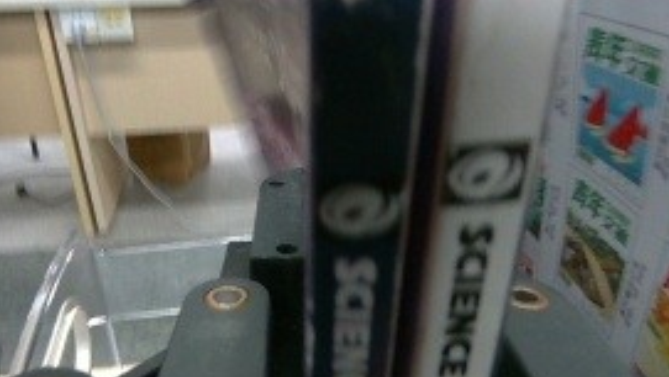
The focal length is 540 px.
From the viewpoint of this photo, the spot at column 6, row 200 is 171 cm away.
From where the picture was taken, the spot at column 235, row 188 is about 183 cm away.
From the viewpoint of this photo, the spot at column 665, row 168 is 10 cm away.
